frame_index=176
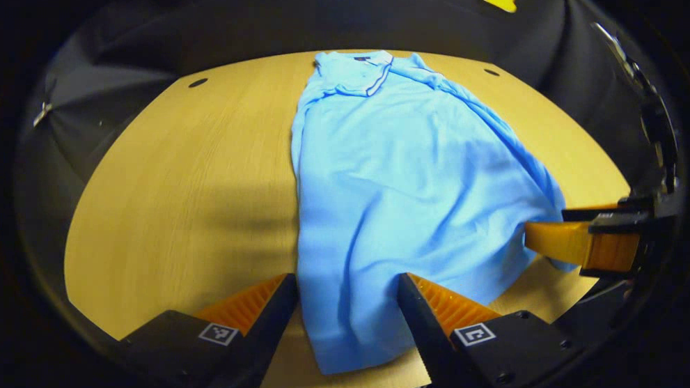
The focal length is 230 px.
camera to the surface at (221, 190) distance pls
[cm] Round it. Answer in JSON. {"value_cm": 20}
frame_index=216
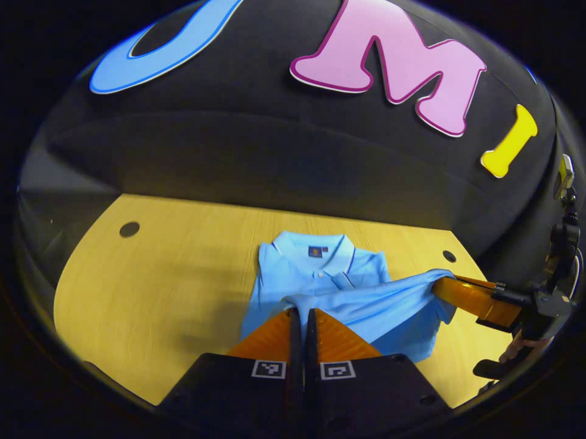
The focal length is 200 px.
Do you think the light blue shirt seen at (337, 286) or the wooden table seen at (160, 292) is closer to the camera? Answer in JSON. {"value": "wooden table"}
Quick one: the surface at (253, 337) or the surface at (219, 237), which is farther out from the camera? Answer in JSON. {"value": "surface at (219, 237)"}
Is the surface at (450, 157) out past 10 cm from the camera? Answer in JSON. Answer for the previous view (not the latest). {"value": true}
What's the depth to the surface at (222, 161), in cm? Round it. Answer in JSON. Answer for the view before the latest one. {"value_cm": 23}
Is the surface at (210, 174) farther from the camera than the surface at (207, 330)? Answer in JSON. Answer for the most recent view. {"value": true}
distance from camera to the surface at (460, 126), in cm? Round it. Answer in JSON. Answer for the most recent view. {"value_cm": 23}
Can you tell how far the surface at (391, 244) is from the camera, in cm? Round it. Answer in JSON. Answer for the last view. {"value_cm": 43}
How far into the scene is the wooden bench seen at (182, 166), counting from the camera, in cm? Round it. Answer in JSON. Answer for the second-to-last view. {"value_cm": 22}
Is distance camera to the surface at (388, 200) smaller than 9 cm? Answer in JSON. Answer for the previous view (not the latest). {"value": false}
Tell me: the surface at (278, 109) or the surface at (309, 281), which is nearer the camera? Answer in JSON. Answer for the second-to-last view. {"value": "surface at (309, 281)"}
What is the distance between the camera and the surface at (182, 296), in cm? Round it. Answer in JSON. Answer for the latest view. {"value_cm": 25}
